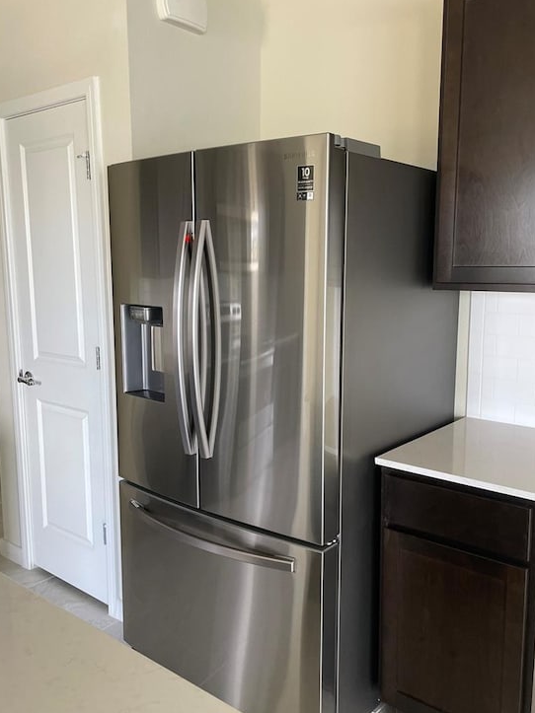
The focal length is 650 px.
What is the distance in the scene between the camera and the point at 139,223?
88.3 inches

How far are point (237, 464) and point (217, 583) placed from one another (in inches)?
16.3

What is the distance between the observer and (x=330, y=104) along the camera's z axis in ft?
9.01

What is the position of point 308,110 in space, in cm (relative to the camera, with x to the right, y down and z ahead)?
(18, -106, 282)

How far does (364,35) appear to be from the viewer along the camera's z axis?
260cm

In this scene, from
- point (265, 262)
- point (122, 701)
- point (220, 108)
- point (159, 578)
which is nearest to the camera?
point (122, 701)

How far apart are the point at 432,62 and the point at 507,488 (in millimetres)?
1581

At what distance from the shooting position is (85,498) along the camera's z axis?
2.84 m

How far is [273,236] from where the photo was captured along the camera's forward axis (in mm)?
1843

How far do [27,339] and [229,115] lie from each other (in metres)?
1.36

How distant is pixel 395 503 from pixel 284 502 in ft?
1.15

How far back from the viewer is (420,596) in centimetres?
197

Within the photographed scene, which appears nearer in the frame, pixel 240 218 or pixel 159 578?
pixel 240 218

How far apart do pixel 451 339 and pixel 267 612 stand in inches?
45.8

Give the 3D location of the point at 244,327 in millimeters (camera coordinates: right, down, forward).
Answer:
(-69, -85, 1941)

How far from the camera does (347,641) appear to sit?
2.01 meters

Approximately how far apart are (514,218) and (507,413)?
0.77m

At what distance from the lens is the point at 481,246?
202 cm

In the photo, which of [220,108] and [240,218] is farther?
[220,108]

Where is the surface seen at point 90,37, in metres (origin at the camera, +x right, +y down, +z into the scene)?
(-0.66, -1.20, 2.47)

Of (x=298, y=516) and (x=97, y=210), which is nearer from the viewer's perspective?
(x=298, y=516)

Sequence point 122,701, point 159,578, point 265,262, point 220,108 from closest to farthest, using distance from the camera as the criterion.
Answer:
1. point 122,701
2. point 265,262
3. point 159,578
4. point 220,108

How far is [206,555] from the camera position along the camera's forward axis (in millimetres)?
2133
